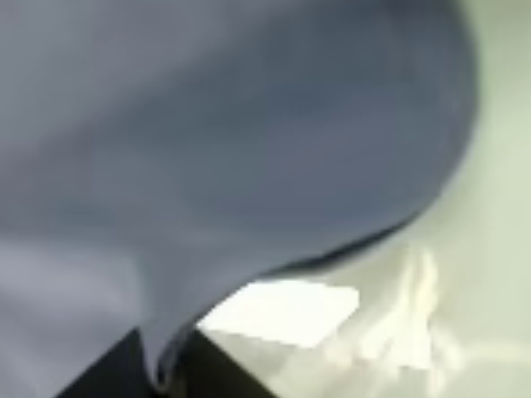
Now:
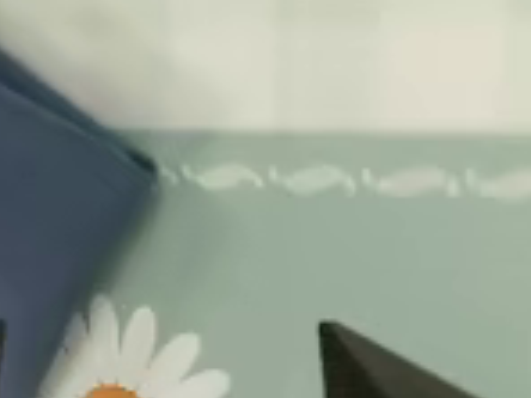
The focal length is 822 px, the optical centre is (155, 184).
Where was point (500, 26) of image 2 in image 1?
out of view
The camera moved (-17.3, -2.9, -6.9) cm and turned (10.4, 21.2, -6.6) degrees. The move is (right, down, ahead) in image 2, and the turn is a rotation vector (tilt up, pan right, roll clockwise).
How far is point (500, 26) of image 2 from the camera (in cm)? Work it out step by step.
Same point in image 1: out of view, so can't triangulate
Depth ≈ 28.5 cm
